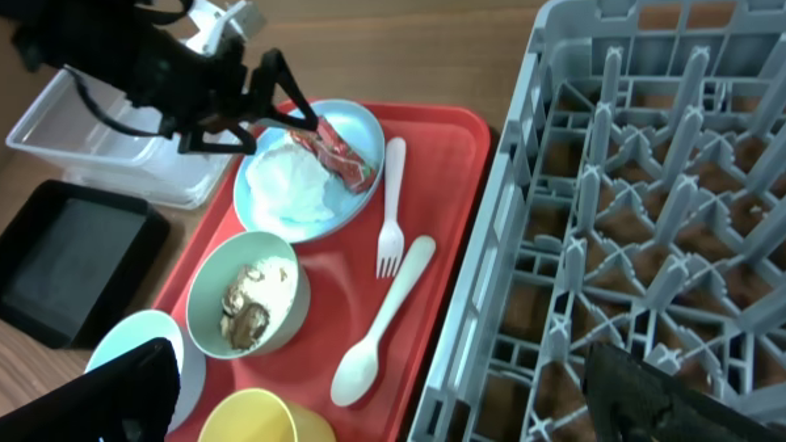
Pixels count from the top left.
1. Measure how far the yellow cup sits above or below the gripper's centerline in the wrist view. Measure in cm.
down 20.1 centimetres
2. how far ahead along the gripper direction is the yellow cup
Measure in cm.
around 14.6 centimetres
3. Follow the gripper's pointing line: does it get within 3 centimetres of the pale blue plate at pixel (353,121)? (Y/N)
N
4. You're trying to reach the green bowl at pixel (248,247). Move left or right?
left
5. distance gripper fingertips→the fork? Measure in cm.
around 29.9 centimetres
6. How much farther forward along the gripper's axis is the pale blue plate at pixel (353,121) than the fingertips? Measure in cm.
around 40.1 centimetres
